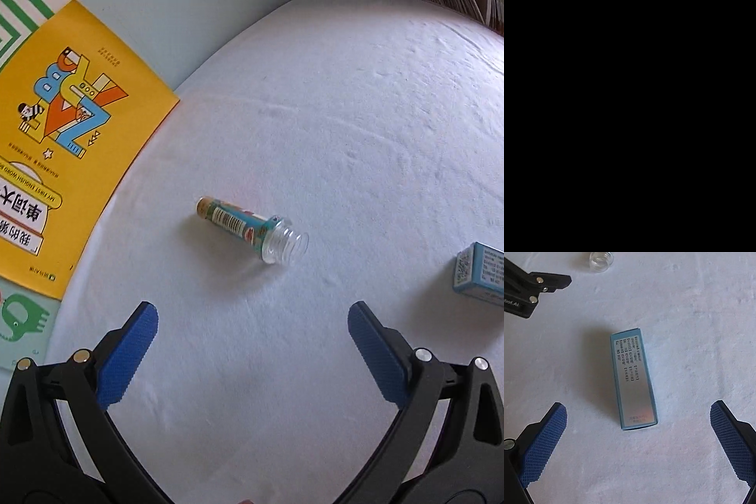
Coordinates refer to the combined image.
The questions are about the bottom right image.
### How wide is the light blue carton at pixel column 634, row 379 from the gripper's point of view (centimeters)?
2.5

